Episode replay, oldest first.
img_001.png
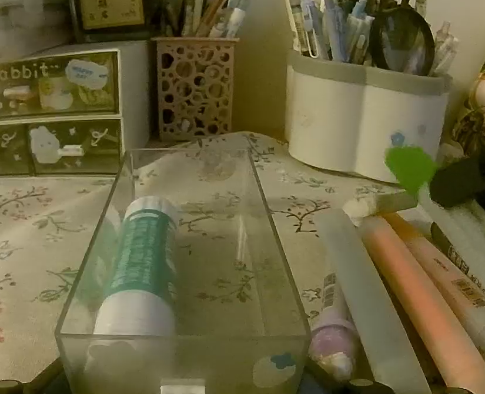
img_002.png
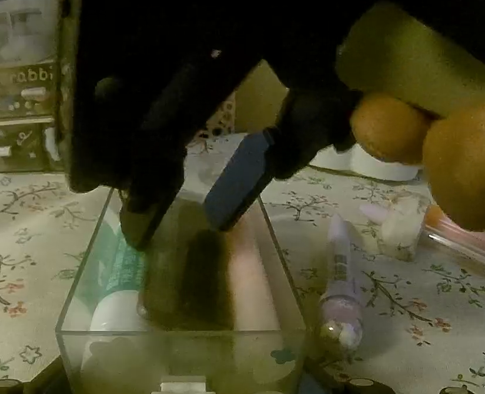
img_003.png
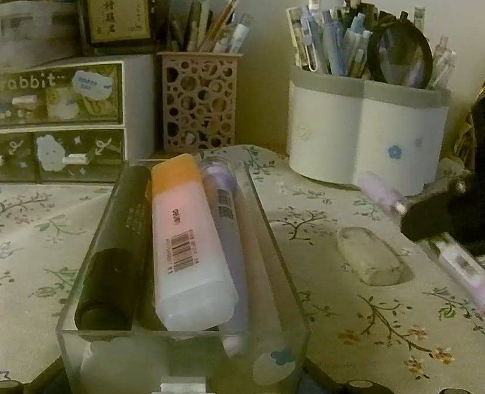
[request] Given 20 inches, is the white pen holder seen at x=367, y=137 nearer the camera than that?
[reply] yes
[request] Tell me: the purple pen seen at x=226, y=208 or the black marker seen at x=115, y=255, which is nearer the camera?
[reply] the black marker
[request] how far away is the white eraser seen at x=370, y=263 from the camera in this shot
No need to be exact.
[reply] approximately 9 inches
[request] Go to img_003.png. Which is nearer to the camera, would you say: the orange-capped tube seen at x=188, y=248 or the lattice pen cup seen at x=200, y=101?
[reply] the orange-capped tube
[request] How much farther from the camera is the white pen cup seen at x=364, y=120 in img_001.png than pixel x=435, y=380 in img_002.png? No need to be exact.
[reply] 7 inches
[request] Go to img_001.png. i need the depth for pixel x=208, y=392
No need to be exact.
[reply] approximately 4 inches
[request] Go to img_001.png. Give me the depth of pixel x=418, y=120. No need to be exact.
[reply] approximately 12 inches
